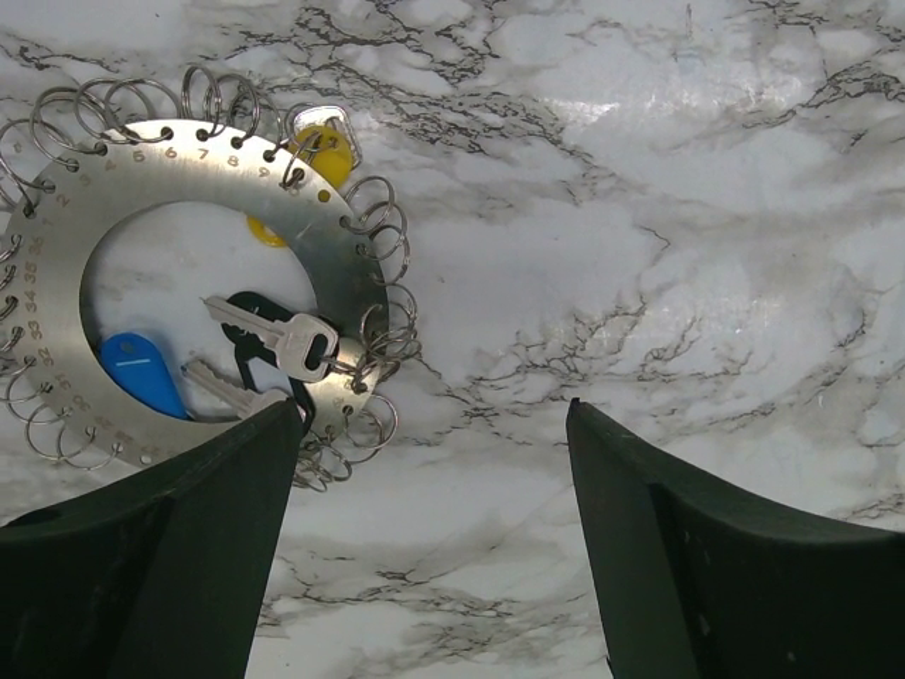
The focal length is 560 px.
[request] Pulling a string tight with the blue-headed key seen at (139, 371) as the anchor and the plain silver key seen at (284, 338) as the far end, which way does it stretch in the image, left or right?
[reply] right
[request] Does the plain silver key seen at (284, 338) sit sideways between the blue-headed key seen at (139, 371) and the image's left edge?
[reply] no
